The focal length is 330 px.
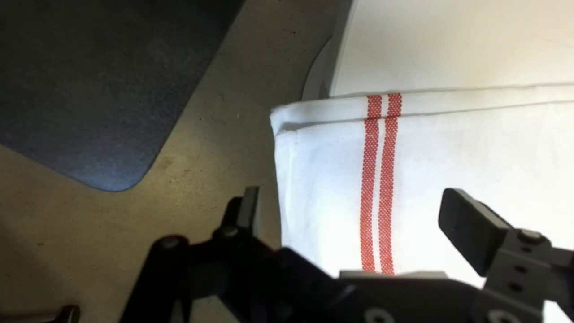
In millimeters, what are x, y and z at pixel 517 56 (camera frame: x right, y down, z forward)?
(156, -71, 223)

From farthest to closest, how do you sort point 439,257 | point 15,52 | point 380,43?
point 439,257 → point 380,43 → point 15,52

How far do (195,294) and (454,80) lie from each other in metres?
0.203

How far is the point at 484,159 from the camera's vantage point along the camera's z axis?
23.3 centimetres

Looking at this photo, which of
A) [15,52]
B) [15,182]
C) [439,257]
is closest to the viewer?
[15,52]

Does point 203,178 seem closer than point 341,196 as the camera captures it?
No

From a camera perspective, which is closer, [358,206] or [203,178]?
[358,206]

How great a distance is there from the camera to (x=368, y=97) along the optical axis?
210 millimetres

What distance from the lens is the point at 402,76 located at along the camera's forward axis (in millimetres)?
212

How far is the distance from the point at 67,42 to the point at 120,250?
40.93 inches

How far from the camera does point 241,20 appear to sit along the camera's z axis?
88.6 cm

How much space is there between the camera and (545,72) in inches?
8.98

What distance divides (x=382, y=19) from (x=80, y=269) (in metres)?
1.186

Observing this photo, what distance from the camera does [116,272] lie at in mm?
1067

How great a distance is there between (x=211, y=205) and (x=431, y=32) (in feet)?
3.104

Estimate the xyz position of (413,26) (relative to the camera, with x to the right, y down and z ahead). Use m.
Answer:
(0.080, -0.085, 0.206)

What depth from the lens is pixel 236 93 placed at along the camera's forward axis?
3.115ft

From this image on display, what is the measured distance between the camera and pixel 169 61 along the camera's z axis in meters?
0.179

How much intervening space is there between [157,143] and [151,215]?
0.945m

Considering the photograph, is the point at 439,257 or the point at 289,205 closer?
the point at 289,205

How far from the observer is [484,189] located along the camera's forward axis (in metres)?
0.237

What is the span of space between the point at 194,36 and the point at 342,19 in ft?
0.311

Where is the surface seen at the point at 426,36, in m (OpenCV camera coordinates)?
(0.089, -0.080, 0.209)
